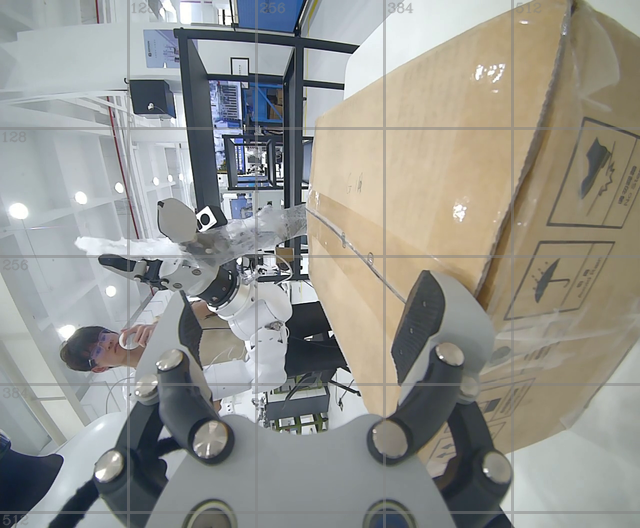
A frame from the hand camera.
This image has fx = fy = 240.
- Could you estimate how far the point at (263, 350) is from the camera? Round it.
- around 46 centimetres
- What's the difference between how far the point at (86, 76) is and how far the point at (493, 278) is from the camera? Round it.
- around 245 centimetres
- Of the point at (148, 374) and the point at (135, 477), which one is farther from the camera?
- the point at (148, 374)
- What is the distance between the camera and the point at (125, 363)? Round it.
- around 102 centimetres
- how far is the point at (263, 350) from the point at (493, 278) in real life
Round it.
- around 44 centimetres
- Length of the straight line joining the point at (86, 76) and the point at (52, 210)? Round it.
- around 189 centimetres
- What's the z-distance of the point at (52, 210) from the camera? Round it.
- around 318 centimetres
